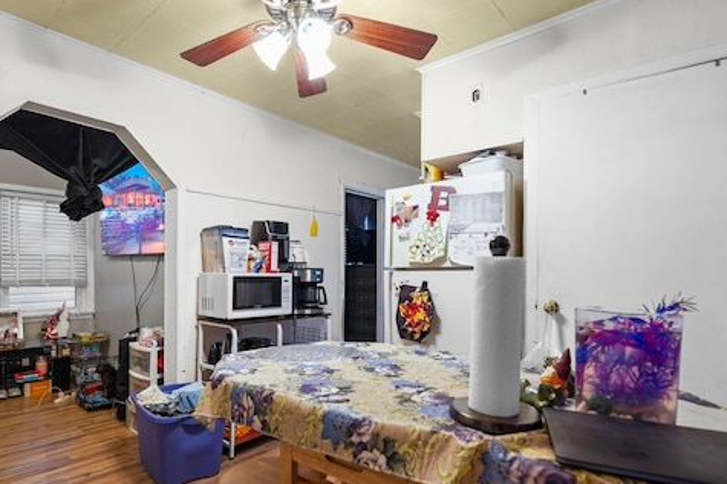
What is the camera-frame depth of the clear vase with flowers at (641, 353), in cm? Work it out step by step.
Edge pixels: (664, 300), (664, 424)
Real span parallel to the image plane ≈ 22.2 cm
Span in pixels = 424 - 300 = 124 px
Focal length ≈ 400 px
Depth = focal length * real span / span in pixels = 400 * 22.2 / 124 = 71.6 cm
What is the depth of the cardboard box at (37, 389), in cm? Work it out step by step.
Edge pixels: (23, 391), (51, 386)
Real span parallel to the image plane ≈ 28.4 cm
Span in pixels = sqrt((51 - 23)^2 + (391 - 386)^2) = 28 px
Depth = focal length * real span / span in pixels = 400 * 28.4 / 28 = 405.7 cm
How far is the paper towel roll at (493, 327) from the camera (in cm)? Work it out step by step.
Edge pixels: (501, 256), (494, 417)
Real span parallel to the image plane ≈ 29.4 cm
Span in pixels = sqrt((501 - 494)^2 + (417 - 256)^2) = 161 px
Depth = focal length * real span / span in pixels = 400 * 29.4 / 161 = 73.0 cm
